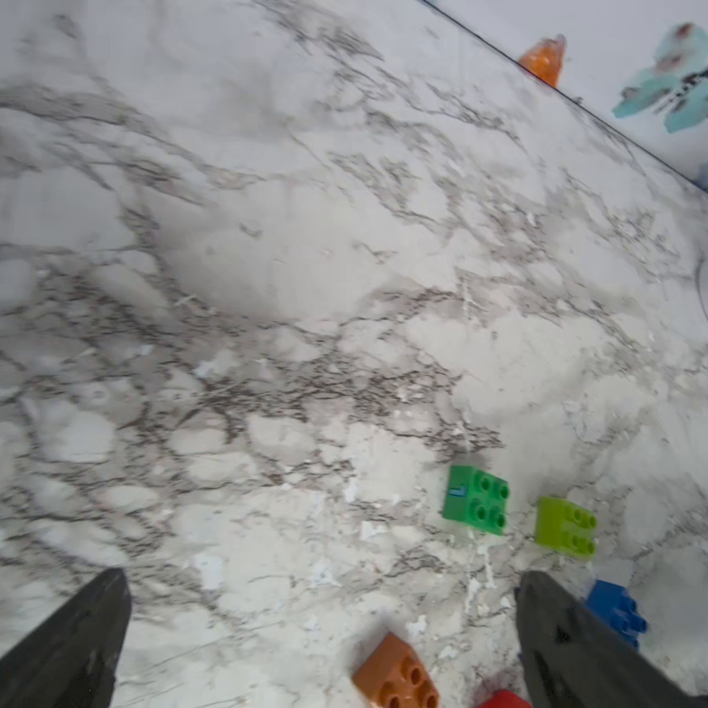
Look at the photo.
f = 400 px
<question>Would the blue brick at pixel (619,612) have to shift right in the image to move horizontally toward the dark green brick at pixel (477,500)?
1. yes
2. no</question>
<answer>2.</answer>
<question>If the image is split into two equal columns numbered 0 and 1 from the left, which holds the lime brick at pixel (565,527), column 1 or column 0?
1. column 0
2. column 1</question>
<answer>2.</answer>
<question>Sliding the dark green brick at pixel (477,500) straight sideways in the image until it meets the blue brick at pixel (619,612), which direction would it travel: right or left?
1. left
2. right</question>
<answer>2.</answer>
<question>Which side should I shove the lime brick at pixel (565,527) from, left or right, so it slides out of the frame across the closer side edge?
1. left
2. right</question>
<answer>1.</answer>
